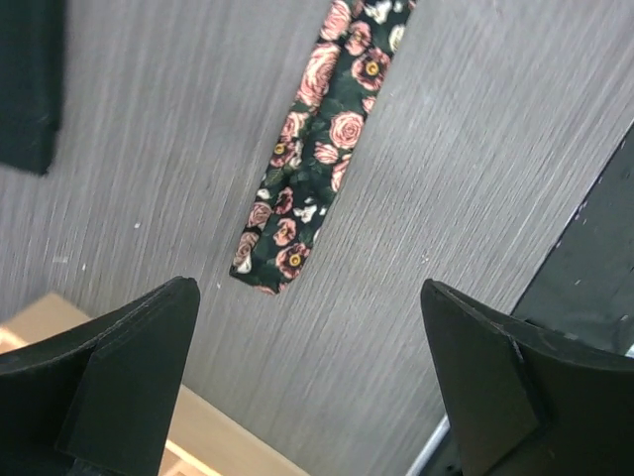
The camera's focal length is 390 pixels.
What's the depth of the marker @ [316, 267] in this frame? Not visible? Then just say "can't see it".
can't see it
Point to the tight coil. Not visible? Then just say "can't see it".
can't see it
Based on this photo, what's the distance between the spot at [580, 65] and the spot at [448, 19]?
~0.09 m
